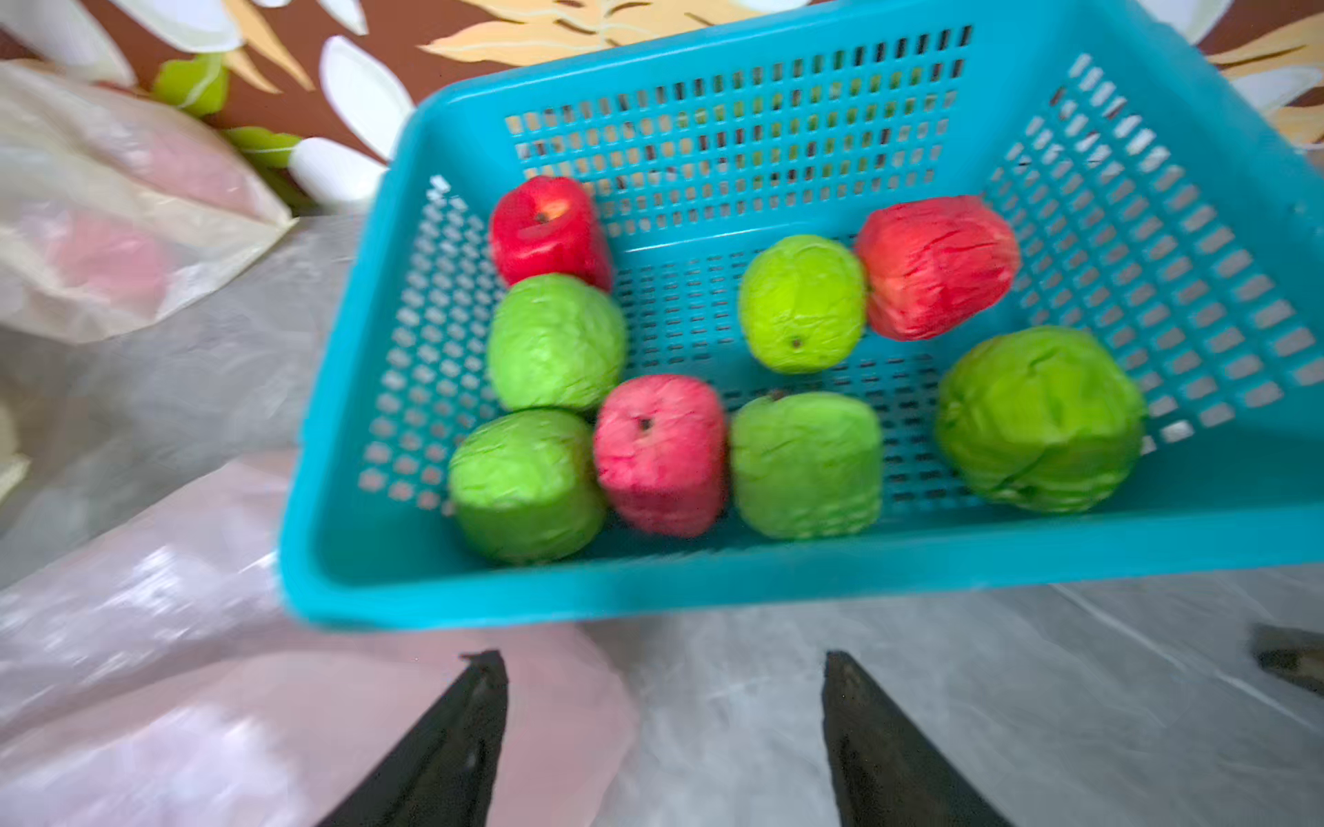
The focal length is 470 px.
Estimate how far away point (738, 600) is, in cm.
12.7
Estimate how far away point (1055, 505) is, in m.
0.183
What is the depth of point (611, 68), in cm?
24.6
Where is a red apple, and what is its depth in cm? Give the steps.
Location: (549, 236)
Edge pixels: (491, 228), (605, 235)
Span in the image = sqrt((605 - 491)^2 + (235 - 228)^2) = 114 px
Real span ≈ 6.3 cm
Depth = focal length * real span / span in the image = 470 * 6.3 / 114 = 26.0 cm
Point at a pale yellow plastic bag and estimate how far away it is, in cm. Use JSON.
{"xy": [140, 213], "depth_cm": 32.3}
